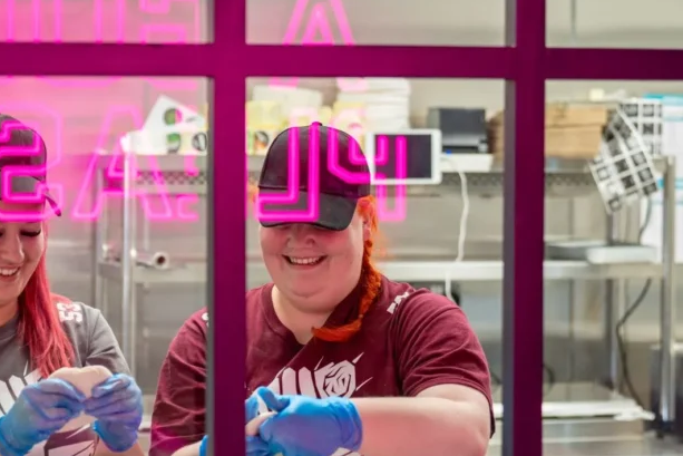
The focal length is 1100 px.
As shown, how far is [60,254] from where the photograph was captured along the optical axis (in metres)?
4.24

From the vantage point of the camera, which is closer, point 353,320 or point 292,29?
point 353,320

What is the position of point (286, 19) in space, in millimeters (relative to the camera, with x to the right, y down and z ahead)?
(-219, -834, 4403)

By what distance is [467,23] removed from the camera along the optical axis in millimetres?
4591

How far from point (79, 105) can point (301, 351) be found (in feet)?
6.32

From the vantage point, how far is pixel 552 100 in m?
4.15

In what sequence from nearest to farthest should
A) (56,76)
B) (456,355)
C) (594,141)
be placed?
(56,76)
(456,355)
(594,141)

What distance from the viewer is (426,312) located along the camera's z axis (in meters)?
2.62

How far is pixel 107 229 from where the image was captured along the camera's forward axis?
4073mm

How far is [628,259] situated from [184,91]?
1777mm

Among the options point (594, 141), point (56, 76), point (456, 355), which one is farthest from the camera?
point (594, 141)

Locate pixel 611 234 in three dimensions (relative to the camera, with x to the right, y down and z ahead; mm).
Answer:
(1100, 27, 4487)

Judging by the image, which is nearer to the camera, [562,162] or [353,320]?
[353,320]

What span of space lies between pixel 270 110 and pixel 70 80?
929 millimetres

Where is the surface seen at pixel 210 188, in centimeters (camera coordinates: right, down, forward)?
(-21, -6, 179)

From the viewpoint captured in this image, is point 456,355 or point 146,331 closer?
point 456,355

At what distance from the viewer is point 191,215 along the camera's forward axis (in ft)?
12.3

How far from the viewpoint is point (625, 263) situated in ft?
12.9

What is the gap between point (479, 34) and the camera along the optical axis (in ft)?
15.1

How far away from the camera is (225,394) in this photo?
178cm

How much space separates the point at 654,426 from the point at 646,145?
106cm

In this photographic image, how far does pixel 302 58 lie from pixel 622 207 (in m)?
2.88

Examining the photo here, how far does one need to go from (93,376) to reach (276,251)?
0.54 meters
